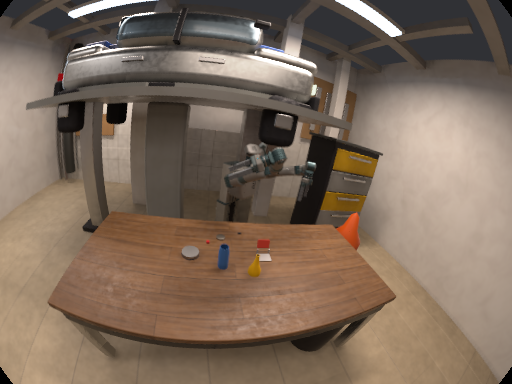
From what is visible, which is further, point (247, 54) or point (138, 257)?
point (247, 54)

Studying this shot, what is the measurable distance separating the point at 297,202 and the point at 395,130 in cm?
265.5

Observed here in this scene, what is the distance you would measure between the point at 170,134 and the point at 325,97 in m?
3.79

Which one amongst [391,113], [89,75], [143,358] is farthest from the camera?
[391,113]

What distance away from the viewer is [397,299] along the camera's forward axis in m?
1.85

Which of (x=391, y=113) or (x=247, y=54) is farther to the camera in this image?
(x=391, y=113)

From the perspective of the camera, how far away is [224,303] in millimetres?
873

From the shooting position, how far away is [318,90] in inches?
150.49

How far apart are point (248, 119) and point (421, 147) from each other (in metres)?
3.13

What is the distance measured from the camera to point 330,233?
1.77 meters

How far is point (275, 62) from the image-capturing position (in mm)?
1603

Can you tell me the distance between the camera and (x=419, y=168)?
2.46 m

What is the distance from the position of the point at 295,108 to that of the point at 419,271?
3.39 meters

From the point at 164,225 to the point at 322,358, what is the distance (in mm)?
1907

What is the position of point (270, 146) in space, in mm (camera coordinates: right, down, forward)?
(251, -789, 3165)

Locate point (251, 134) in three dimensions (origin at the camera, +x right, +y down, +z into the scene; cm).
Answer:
(-5.3, -68.2, 214.5)

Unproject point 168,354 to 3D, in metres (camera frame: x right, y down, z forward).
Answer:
(-0.739, 1.372, 1.026)

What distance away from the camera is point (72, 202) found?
2.53 m

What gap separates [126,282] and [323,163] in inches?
97.34

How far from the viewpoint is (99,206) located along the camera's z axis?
80.71 inches

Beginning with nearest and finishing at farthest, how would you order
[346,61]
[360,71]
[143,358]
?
[143,358] → [346,61] → [360,71]

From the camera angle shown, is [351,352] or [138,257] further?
[351,352]

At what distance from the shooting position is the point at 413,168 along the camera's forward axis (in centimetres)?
259.6
